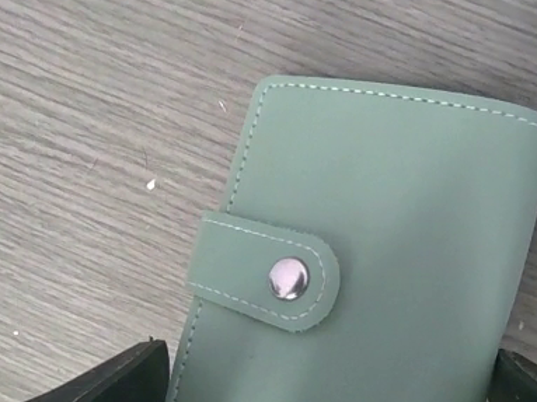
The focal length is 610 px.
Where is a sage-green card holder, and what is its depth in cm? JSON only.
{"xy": [362, 247], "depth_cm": 13.6}
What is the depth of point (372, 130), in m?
0.14
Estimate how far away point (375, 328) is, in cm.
13.5
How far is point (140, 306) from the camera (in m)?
0.20
